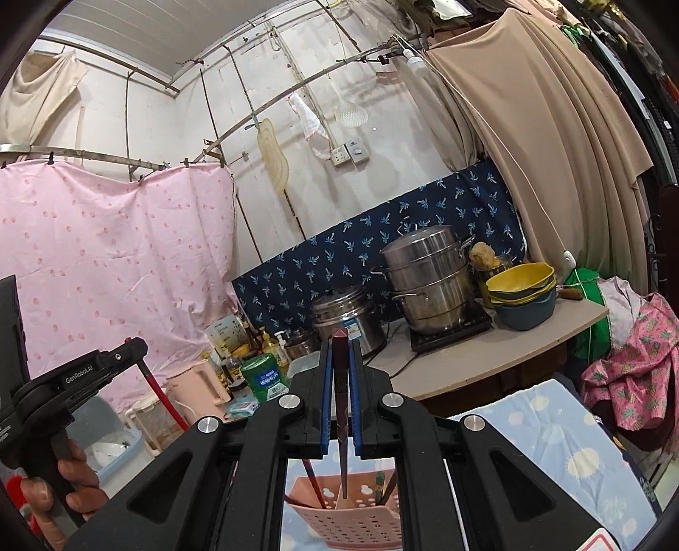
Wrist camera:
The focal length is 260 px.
Tell me how far into the scene the spot at (363, 207) sits, measured from the camera.
=> 124.1cm
What distance is the spot at (391, 474) from the camera at?
=> 27.5cm
Check which of the spot at (195, 368) and the spot at (494, 217) is farther from the camera.
=> The spot at (494, 217)
